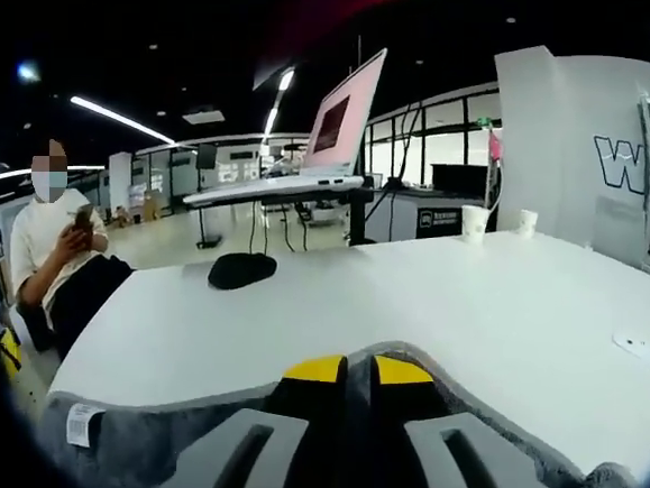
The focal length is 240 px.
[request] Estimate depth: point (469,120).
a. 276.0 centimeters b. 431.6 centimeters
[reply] a. 276.0 centimeters
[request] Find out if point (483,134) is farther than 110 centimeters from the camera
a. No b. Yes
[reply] b. Yes
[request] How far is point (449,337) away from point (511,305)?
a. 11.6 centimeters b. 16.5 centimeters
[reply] a. 11.6 centimeters
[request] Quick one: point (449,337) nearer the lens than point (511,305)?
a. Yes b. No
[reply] a. Yes
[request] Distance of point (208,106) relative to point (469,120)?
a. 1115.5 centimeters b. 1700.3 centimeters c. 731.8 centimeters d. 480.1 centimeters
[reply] d. 480.1 centimeters
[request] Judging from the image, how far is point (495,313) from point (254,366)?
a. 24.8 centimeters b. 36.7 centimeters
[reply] a. 24.8 centimeters
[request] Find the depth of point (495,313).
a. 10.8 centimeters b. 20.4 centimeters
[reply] b. 20.4 centimeters
